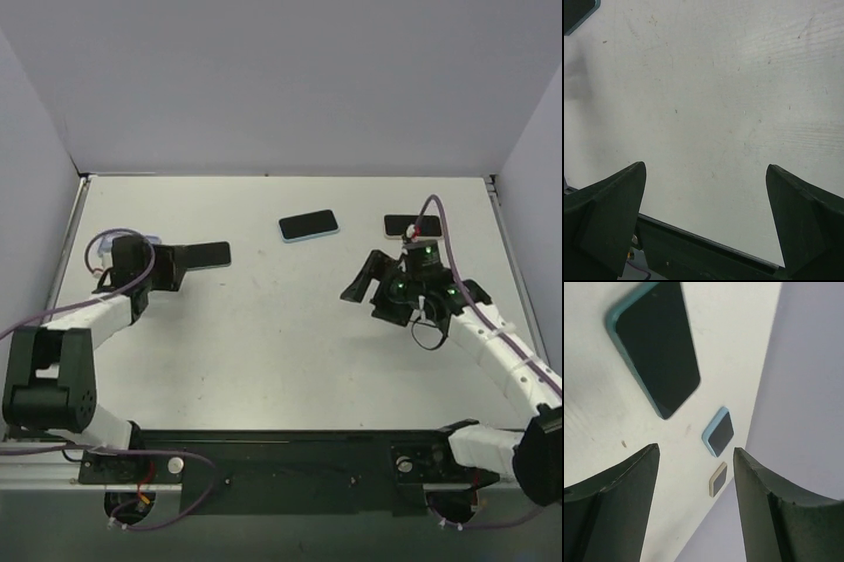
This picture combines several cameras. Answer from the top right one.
### What forward distance along the approach axis separates the fingertips from the teal-cased phone at 574,11?
340 mm.

### Do I correct left or right to get aligned with the teal-cased phone at 574,11?
Left.

